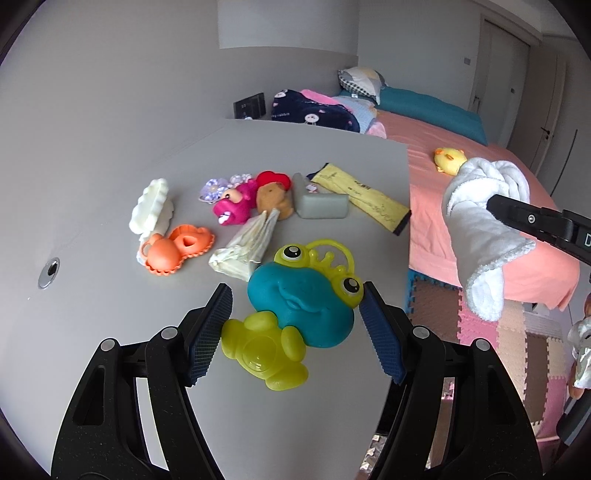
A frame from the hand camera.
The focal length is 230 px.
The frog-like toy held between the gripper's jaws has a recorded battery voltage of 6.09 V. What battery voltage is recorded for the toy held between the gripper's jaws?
Its recorded battery voltage is 6.09 V.
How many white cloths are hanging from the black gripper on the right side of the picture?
Just one
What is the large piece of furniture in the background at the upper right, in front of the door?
It is a bed with pink and teal bedding.
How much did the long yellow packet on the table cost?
The photo doesn't show a price, so I can't tell.
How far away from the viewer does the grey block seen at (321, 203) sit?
About 9.8 inches from the camera.
